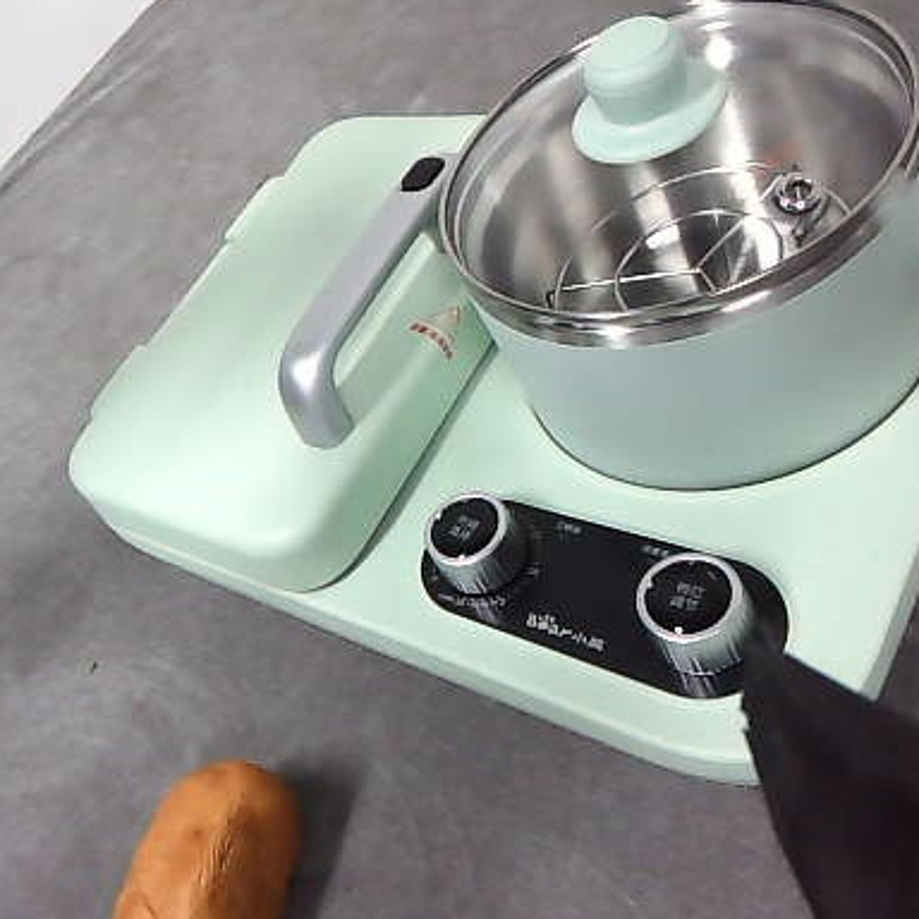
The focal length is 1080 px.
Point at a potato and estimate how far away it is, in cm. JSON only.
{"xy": [211, 884], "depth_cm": 38.3}
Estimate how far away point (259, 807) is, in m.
0.403
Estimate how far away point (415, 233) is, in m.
0.439
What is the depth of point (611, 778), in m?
0.389
